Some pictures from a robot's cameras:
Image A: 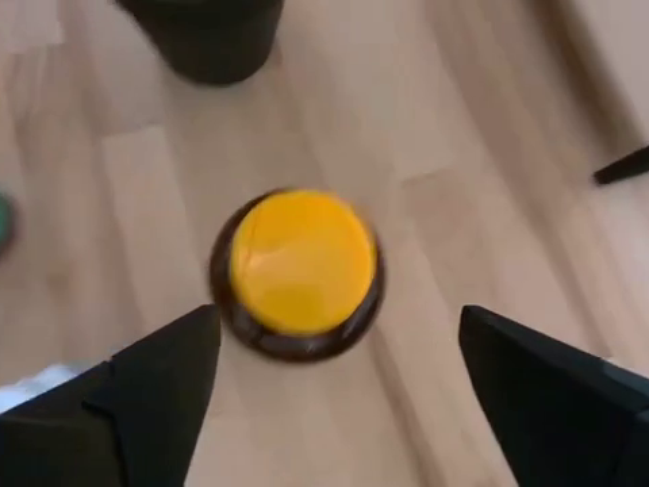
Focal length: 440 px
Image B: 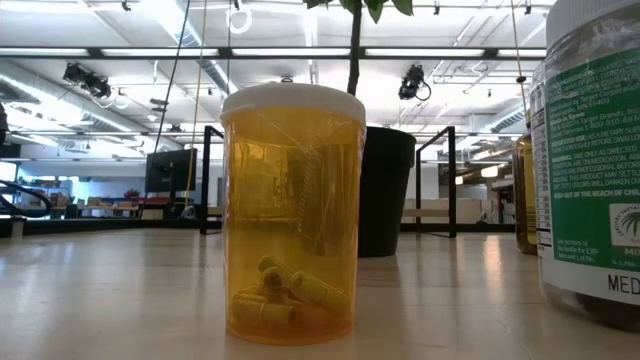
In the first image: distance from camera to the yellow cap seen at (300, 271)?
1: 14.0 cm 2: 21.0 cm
1

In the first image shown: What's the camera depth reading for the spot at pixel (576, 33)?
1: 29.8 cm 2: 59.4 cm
1

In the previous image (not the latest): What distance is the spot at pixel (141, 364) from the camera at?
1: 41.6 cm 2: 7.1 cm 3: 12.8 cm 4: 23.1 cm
2

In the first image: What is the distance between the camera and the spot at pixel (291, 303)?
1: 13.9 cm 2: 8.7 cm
1

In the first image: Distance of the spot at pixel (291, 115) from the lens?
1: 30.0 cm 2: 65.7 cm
1

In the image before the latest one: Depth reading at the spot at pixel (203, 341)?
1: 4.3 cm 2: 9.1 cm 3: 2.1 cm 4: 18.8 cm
2

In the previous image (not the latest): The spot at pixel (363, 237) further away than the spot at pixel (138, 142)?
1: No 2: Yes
1

